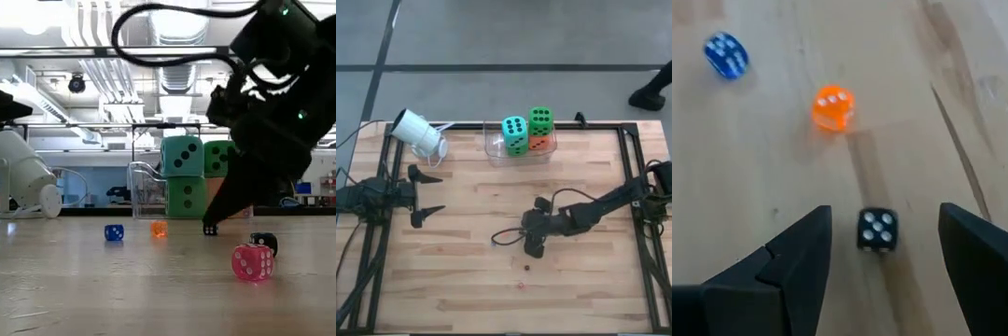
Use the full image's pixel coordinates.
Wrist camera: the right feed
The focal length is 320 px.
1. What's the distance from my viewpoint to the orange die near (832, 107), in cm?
12.7 cm
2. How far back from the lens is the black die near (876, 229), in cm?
10.6 cm
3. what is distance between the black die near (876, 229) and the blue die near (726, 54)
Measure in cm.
9.9 cm
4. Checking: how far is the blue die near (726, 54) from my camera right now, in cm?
14.1 cm
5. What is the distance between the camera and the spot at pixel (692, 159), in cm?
13.5 cm
